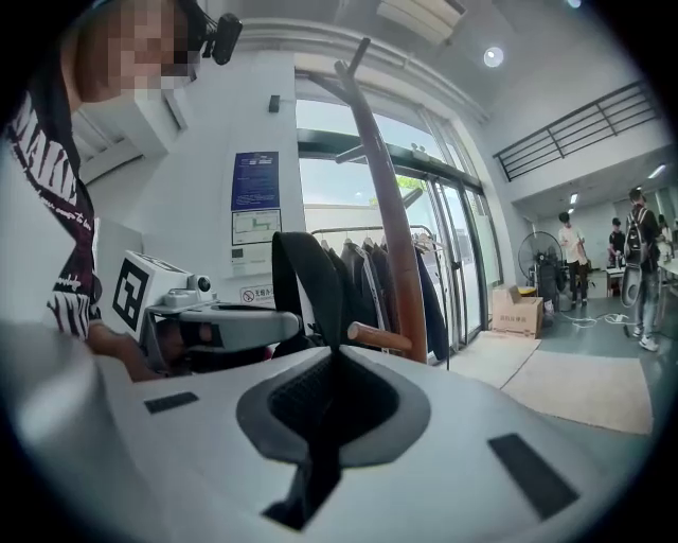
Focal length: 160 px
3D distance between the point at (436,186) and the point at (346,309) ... 2.19 m
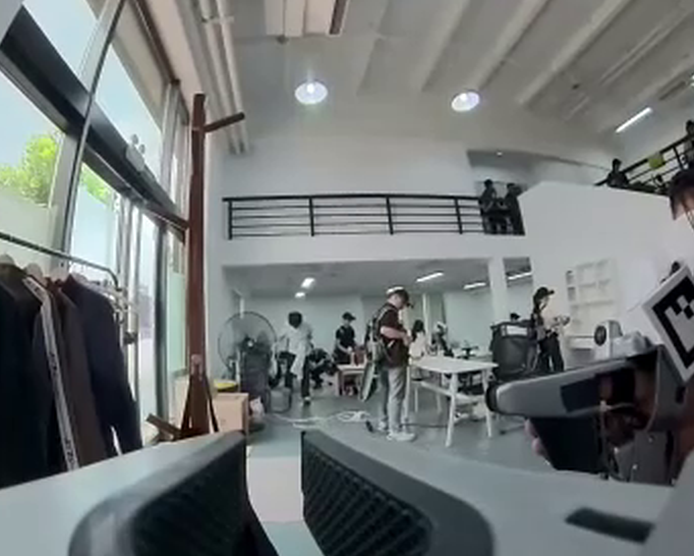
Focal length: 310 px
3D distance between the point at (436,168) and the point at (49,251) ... 6.10 m
